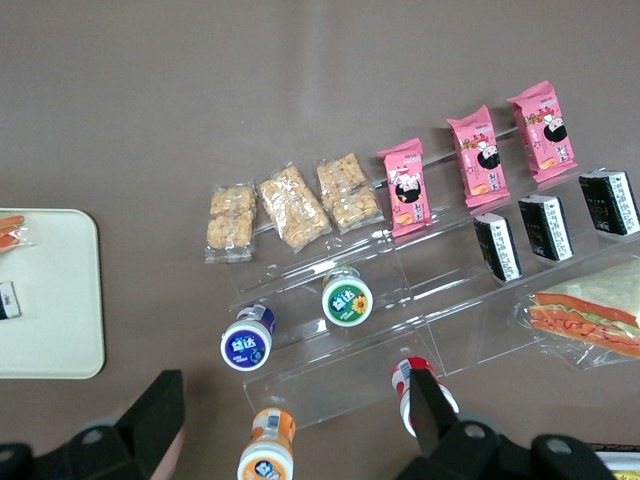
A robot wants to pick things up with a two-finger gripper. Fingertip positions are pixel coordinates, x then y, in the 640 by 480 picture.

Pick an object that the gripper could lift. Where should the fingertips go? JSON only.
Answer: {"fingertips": [[220, 323], [278, 351]]}

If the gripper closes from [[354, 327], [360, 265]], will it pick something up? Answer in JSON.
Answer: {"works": true}

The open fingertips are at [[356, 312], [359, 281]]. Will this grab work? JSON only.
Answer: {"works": false, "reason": "too_narrow"}

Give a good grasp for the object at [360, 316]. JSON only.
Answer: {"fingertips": [[314, 303], [378, 289]]}

